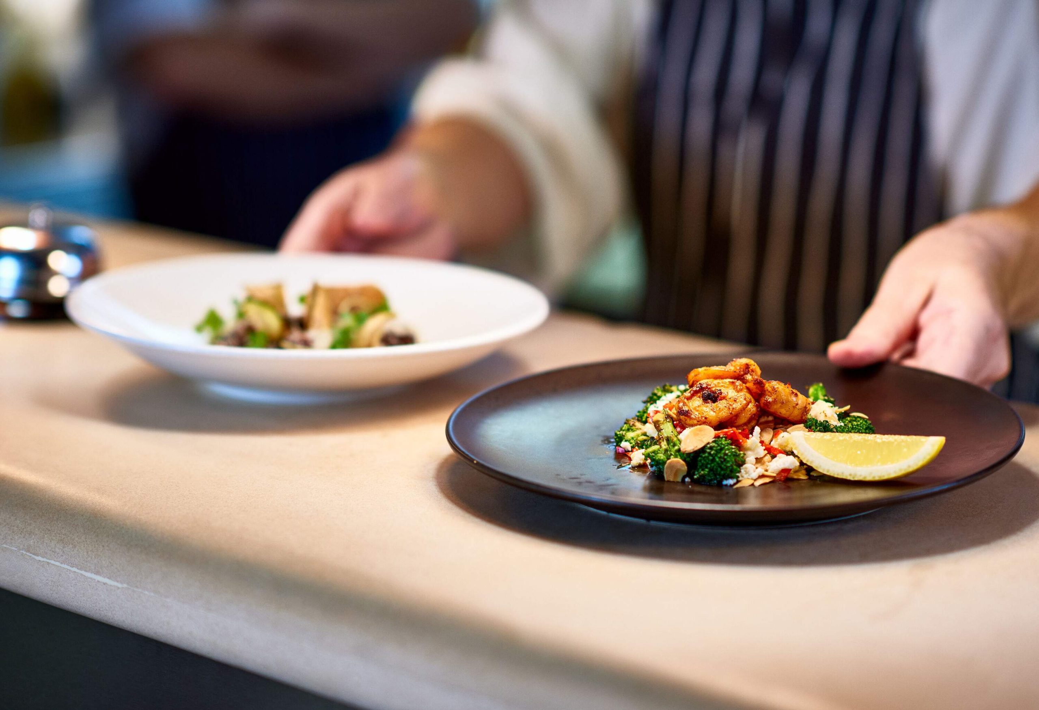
(1) distance the grilled shrimp at (713, 402) and the white bowl at (219, 279)
(Unit: inches) A rough figure will do.
Solution: Just about 18 in.
(2) How far into the scene is the broccoli floret at (843, 426), counting from the camera (inches)? A rough figure will do.
Solution: Roughly 30 in.
(3) Compare the depth of the white bowl and the lemon wedge. Which is farther?
Solution: The more distant is the white bowl.
(4) What's the distance to the grilled shrimp at (713, 402) from the camera position (inches)? A rough figure will do.
Solution: It's 29 in away.
(5) If you measured from the camera, how much farther would the spot at (181, 292) be than the spot at (803, 593) (inches)? A rough figure will do.
Solution: The spot at (181, 292) sits 16 in further back.
(6) Kindly provide the distance between the broccoli floret at (843, 426) and the lemon wedge at (865, 453). (Unit: inches) A rough figure will do.
Solution: Roughly 2 in.
(7) For this photo, is the spot at (264, 596) or the spot at (339, 407) closer to the camera?
Solution: It's the spot at (264, 596).
